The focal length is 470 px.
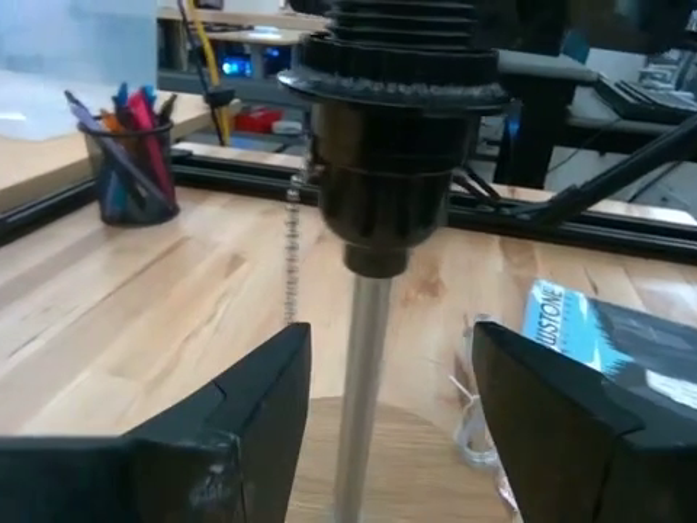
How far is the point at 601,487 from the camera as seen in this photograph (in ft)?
0.197

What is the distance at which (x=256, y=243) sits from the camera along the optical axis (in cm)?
47.4

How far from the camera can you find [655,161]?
18.00 inches

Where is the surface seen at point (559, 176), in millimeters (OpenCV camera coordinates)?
(375, -151, 833)

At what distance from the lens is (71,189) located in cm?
51.2

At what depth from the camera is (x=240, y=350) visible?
33.4 centimetres

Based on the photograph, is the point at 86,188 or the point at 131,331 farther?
the point at 86,188

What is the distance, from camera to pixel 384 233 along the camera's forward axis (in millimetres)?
117

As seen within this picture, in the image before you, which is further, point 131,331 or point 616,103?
point 616,103

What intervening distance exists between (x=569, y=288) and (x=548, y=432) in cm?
39.0

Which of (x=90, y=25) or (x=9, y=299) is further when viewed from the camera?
(x=90, y=25)

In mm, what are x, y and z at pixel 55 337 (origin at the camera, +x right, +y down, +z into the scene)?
(-208, 54, 332)

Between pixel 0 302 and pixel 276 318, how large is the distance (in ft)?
0.698

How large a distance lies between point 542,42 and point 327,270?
0.910ft

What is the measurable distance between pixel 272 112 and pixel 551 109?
59.04 inches

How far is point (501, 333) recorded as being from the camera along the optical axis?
97mm

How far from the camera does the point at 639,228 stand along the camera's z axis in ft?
1.717
